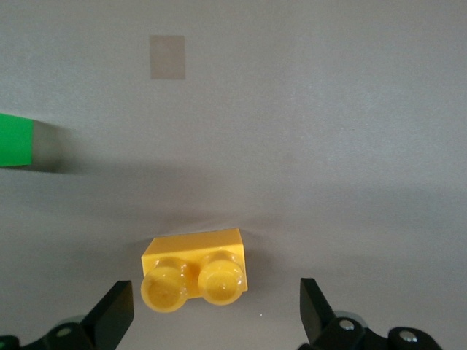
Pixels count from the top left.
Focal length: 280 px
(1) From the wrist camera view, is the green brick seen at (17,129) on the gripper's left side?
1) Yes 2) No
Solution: 1
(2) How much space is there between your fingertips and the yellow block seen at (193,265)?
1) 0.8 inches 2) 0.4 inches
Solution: 1
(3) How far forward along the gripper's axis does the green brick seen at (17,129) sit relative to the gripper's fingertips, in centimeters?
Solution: 1.9 centimeters
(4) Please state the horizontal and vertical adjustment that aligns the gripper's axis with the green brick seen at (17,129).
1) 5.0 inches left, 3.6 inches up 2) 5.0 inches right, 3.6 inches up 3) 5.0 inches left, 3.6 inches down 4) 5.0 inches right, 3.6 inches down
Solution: 1
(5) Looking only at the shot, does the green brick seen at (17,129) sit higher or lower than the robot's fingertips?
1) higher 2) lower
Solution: 1
